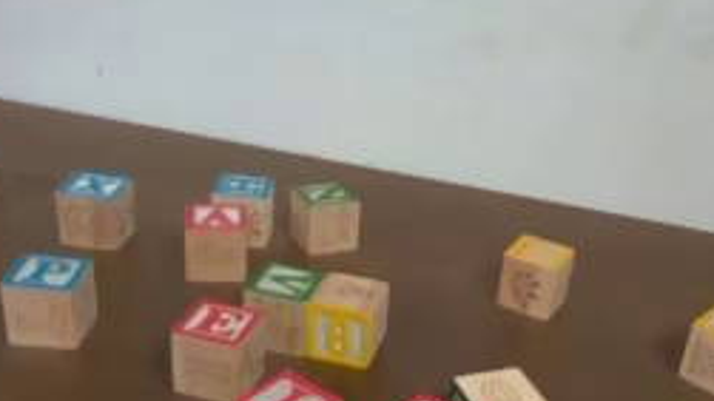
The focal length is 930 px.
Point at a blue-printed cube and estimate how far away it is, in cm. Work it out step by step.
Position in the image: (52, 291)
Opposite edges: (48, 254), (48, 345)
Size in the image = 345 - 254 = 91 px
Actual size ≈ 4.1 cm
Distance = focal length × actual size / size in the image = 930 × 4.1 / 91 = 41.9 cm
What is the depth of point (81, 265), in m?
0.413
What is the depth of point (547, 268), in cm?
48.1
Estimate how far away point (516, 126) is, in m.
0.612
